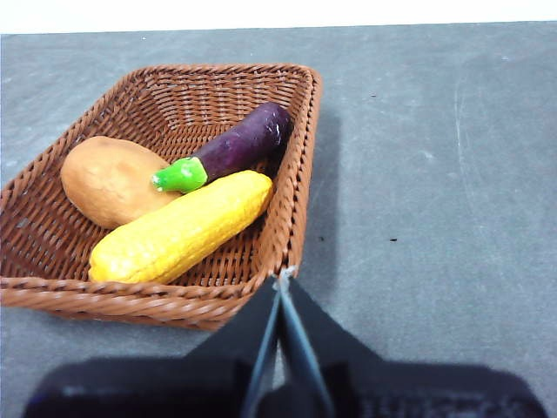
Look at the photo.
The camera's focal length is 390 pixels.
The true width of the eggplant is 2.8cm.
